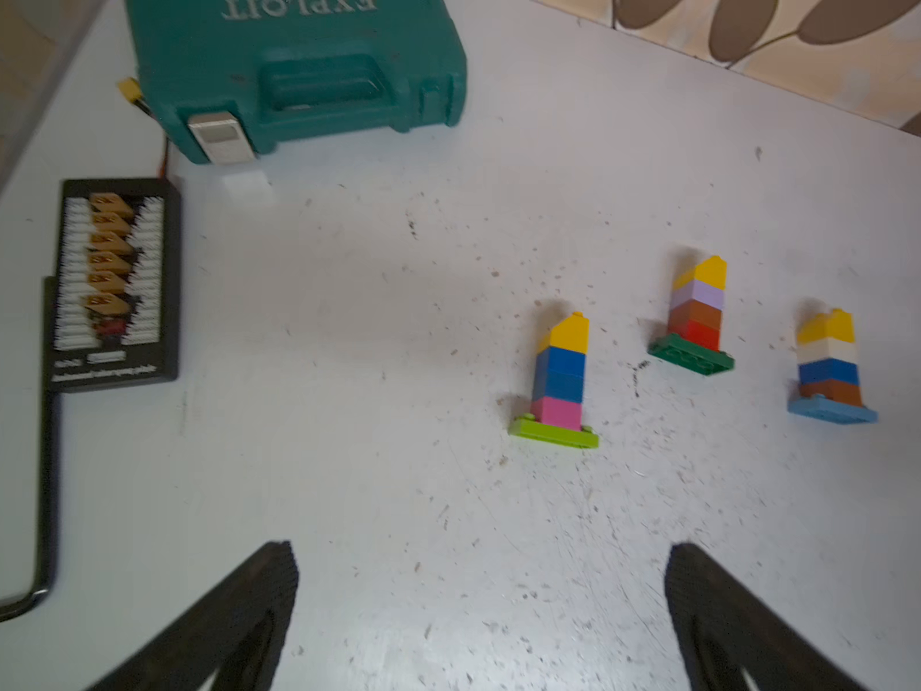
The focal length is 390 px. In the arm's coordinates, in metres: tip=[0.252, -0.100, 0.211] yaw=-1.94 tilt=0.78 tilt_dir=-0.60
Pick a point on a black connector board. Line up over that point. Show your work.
Black connector board: at (109, 281)
Going straight down, the gripper lands at: (419, 501)
Offset right in the picture ≈ -0.212 m
Offset up in the picture ≈ 0.135 m
Picture right, in the arm's axes = (cos(yaw), sin(yaw)) = (cos(-1.94), sin(-1.94)) = (-0.361, -0.933)
Picture up, in the arm's axes = (-sin(yaw), cos(yaw)) = (0.933, -0.361)
Move = offset right × picture right + offset up × picture up = -0.212 × (-0.361, -0.933) + 0.135 × (0.933, -0.361) = (0.202, 0.149) m
Goal = tip + move = (0.252, -0.100) + (0.202, 0.149) = (0.454, 0.049) m
Length of the move = √(0.202² + 0.149²) = 0.251 m
Lined up to begin with (within 0.02 m)? 0.251 ≥ 0.02, so no
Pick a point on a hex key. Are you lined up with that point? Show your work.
Hex key: at (47, 478)
Going straight down, the gripper lands at: (419, 501)
Offset right in the picture ≈ -0.236 m
Offset up in the picture ≈ 0.017 m
Picture right, in the arm's axes = (cos(yaw), sin(yaw)) = (cos(-1.94), sin(-1.94)) = (-0.361, -0.933)
Picture up, in the arm's axes = (-sin(yaw), cos(yaw)) = (0.933, -0.361)
Move = offset right × picture right + offset up × picture up = -0.236 × (-0.361, -0.933) + 0.017 × (0.933, -0.361) = (0.101, 0.214) m
Goal = tip + move = (0.252, -0.100) + (0.101, 0.214) = (0.353, 0.114) m
Length of the move = √(0.101² + 0.214²) = 0.237 m
Lined up (within 0.02 m)? 0.237 ≥ 0.02, so no
